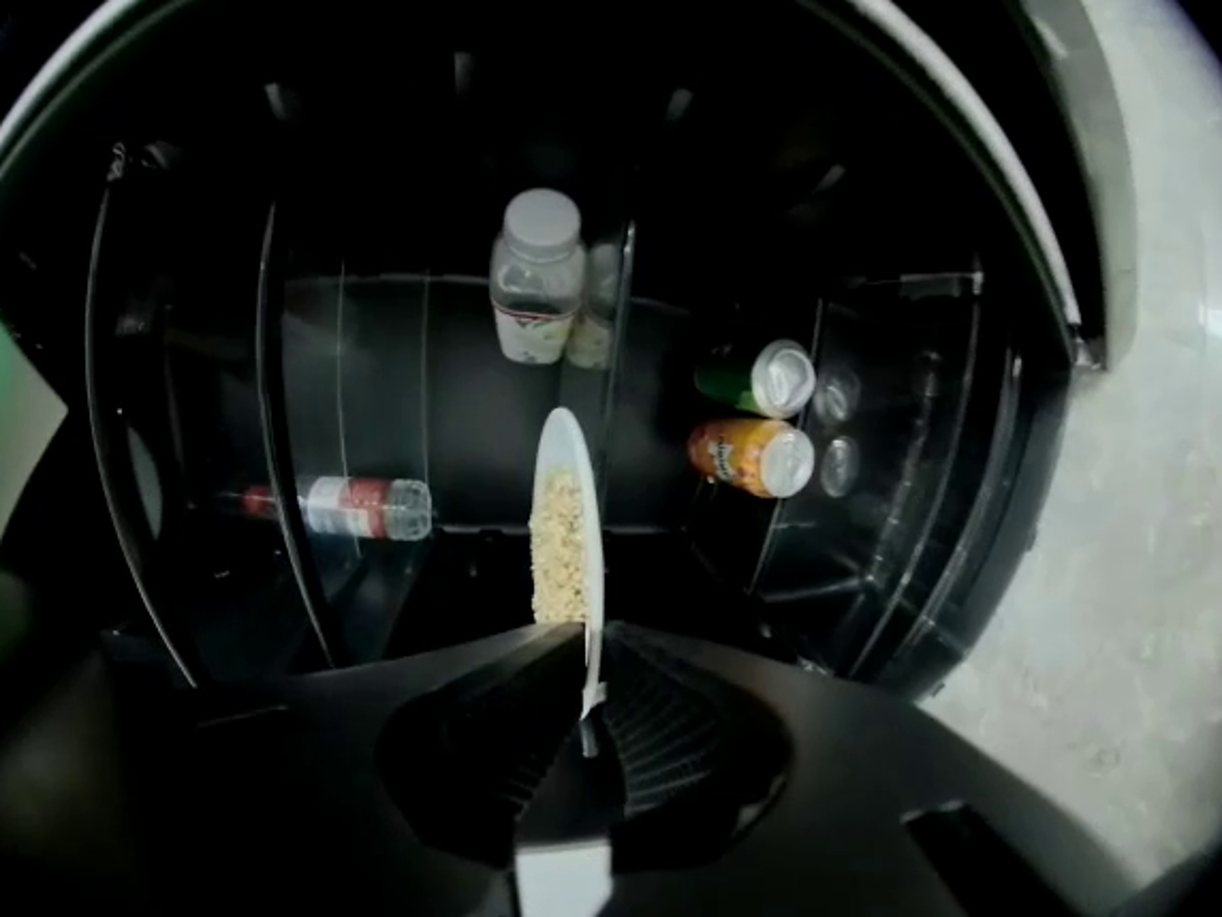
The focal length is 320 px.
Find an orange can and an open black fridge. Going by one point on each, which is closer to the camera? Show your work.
Orange can: at (750, 456), depth ≈ 26.9 cm
Open black fridge: at (402, 364), depth ≈ 31.3 cm
Compare the depths: 26.9 < 31.3
Closer to the camera: orange can
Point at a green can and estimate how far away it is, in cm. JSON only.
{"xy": [759, 377], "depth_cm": 25.3}
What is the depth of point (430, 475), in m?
0.344
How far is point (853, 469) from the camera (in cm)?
27.8
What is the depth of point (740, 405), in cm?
28.1
